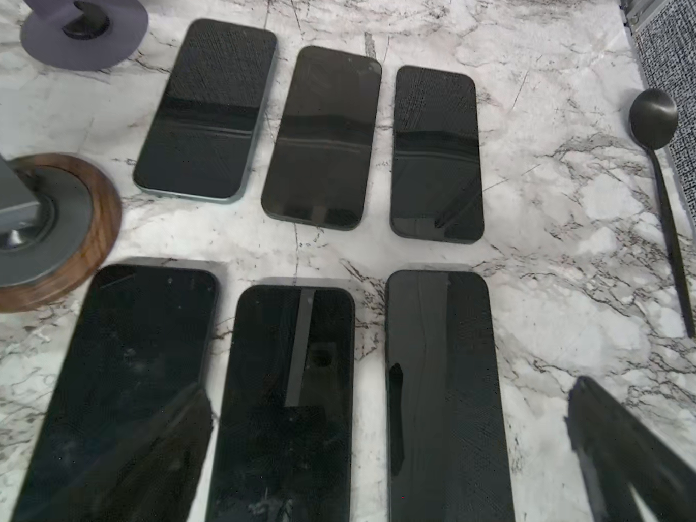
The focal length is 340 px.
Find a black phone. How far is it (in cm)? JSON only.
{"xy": [435, 198], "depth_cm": 25.6}
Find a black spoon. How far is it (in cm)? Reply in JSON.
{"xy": [652, 109], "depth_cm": 30.8}
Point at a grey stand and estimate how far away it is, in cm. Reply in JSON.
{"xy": [83, 30], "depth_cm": 25.8}
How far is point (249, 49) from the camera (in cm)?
27.4
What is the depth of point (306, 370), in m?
0.20
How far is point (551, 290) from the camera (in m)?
0.25
